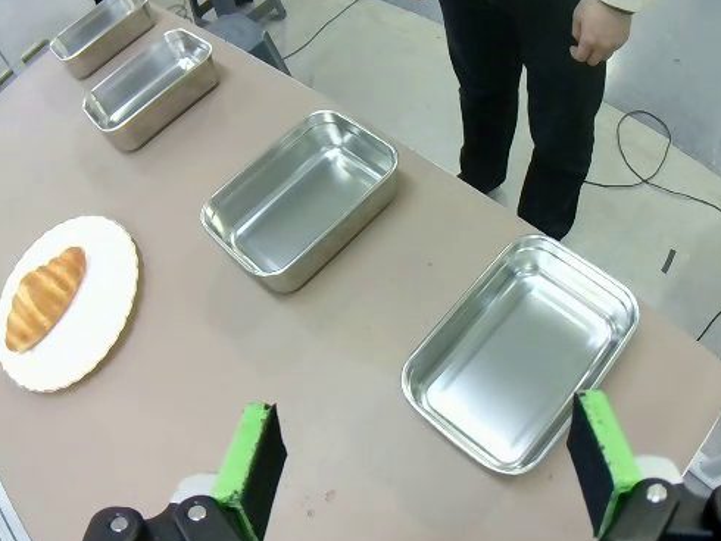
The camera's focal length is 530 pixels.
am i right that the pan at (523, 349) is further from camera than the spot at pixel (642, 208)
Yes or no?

No

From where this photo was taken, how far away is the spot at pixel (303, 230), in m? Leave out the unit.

0.551

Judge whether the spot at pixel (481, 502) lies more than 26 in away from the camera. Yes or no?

No

